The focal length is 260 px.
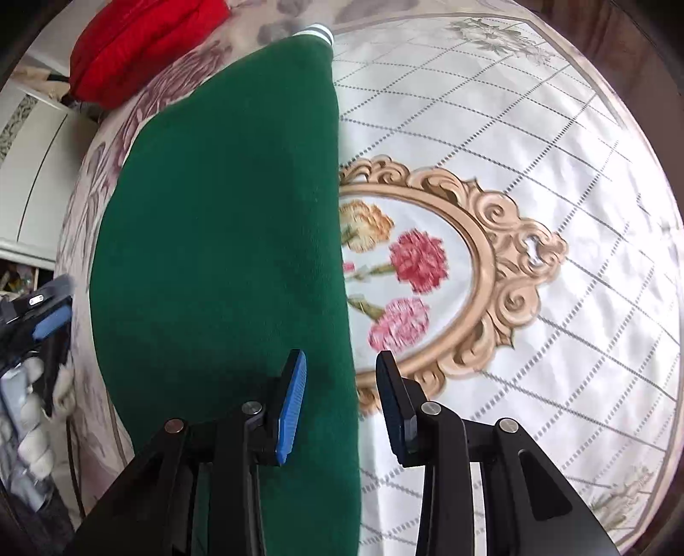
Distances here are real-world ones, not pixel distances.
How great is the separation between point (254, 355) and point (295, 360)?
0.084ft

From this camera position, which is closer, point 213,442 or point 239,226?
point 213,442

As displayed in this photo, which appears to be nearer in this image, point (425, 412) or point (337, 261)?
point (425, 412)

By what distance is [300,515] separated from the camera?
0.087m

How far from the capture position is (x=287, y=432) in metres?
0.066

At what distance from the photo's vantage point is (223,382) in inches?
4.09

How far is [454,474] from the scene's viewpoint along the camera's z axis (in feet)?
0.133

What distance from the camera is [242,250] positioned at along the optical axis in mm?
119

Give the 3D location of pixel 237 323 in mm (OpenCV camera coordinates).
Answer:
(-46, 14, 111)

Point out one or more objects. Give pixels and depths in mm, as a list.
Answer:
- green garment (222, 239): 122 mm

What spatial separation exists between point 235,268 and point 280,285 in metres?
0.025

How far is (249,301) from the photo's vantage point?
11.3cm

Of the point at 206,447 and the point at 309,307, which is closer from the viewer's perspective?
the point at 206,447

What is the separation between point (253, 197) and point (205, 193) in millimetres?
39

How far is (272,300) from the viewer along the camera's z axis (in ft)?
0.368

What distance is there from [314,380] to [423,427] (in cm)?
5.3

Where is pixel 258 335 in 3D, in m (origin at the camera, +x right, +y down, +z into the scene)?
(-0.035, 0.019, 0.109)

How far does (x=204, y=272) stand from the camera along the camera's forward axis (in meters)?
0.117
